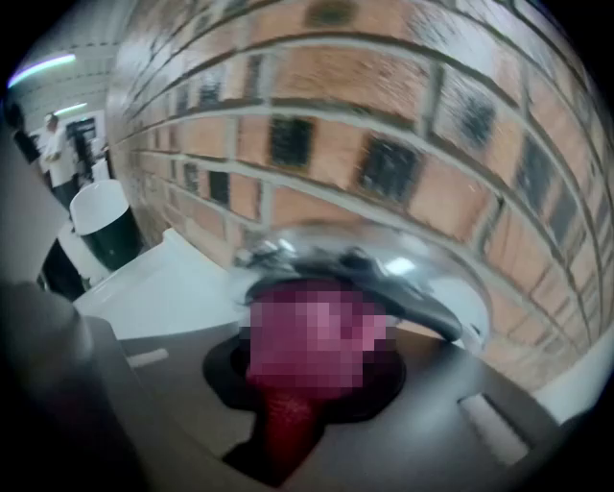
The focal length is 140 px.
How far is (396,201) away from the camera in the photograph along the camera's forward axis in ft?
0.322

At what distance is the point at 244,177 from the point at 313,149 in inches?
3.31

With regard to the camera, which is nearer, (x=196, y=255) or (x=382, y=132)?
(x=382, y=132)

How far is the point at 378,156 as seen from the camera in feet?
0.293

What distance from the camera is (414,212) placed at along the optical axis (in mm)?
96

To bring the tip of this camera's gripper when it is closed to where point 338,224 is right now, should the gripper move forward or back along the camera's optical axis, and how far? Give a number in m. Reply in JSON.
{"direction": "forward", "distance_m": 0.020}

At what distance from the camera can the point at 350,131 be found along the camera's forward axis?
0.289 ft

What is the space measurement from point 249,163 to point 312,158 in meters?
0.069

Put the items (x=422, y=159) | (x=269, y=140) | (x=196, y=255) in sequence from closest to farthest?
(x=422, y=159) < (x=269, y=140) < (x=196, y=255)

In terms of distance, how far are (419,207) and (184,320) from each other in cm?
34.3

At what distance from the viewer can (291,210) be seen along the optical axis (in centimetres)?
14.0

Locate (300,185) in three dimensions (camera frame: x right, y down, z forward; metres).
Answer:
(-0.006, -0.052, 0.125)

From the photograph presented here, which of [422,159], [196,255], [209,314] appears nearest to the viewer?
[422,159]

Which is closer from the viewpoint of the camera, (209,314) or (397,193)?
(397,193)

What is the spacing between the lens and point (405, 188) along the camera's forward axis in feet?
0.301

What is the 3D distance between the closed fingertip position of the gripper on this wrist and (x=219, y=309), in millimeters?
175

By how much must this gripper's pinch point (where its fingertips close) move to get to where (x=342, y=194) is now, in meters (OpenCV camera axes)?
(0.036, -0.094, 0.007)

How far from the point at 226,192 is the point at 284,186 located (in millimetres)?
87

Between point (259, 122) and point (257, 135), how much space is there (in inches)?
0.51

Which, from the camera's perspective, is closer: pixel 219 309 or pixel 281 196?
pixel 281 196

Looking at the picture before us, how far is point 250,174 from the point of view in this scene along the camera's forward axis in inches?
5.46

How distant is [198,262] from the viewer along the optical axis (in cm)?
24.4

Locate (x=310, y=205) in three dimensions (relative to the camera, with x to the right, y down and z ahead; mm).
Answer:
(2, -36, 130)

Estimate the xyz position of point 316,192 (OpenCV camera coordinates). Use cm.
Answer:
(0.7, -4.5, 12.2)

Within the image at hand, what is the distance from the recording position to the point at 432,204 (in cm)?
8.8

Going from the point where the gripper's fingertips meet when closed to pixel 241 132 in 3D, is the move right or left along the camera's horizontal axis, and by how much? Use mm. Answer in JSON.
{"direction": "left", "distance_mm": 61}

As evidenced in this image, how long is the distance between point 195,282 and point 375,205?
0.302m
